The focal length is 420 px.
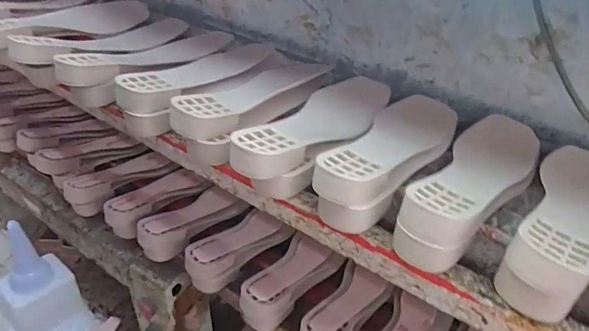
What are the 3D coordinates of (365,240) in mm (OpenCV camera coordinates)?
(61, 65, 356)

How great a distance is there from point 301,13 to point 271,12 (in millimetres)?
66

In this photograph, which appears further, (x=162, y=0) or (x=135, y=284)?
(x=162, y=0)

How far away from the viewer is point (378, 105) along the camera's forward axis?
48.9cm

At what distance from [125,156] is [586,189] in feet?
2.46

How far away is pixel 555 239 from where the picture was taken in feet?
0.96

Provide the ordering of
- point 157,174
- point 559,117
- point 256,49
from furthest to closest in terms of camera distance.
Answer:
point 157,174, point 256,49, point 559,117

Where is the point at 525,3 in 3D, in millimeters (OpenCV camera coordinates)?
(271, -190, 477)

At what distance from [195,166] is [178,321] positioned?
348 mm

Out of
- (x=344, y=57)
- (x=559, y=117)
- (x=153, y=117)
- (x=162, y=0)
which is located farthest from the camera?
(x=162, y=0)

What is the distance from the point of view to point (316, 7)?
26.30 inches

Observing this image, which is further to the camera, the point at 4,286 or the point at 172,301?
the point at 4,286

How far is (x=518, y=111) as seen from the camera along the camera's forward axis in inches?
21.46

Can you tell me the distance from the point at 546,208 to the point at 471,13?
0.998ft

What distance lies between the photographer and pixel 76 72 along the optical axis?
47.9 cm

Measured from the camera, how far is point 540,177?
0.39m

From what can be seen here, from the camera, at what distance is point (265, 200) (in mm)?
417

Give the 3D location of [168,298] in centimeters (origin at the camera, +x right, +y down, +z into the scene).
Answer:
(-19.5, 20.7, 65.5)

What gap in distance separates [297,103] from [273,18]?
309 millimetres

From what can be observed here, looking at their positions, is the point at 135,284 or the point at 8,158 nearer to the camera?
the point at 135,284

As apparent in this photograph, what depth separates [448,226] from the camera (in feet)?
0.99

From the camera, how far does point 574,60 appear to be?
1.556 ft

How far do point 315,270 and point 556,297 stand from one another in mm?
380
